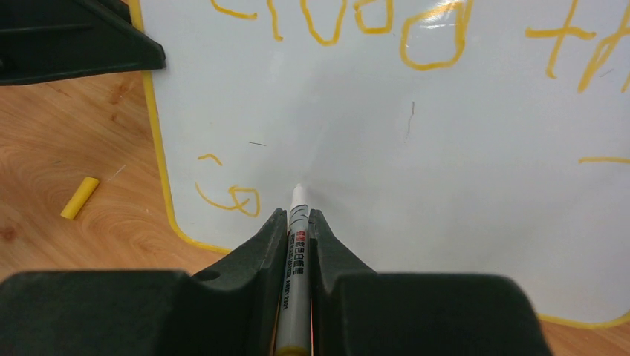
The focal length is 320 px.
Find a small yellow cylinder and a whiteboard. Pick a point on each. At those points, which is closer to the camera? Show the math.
Small yellow cylinder: pixel (88, 185), depth: about 29.7 cm
Whiteboard: pixel (412, 114), depth: about 17.2 cm
Comparison: 17.2 < 29.7
Answer: whiteboard
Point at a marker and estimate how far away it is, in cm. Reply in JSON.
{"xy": [292, 333], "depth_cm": 7.9}
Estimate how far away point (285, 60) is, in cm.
16.9
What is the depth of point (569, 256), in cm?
20.4
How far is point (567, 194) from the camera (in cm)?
18.1
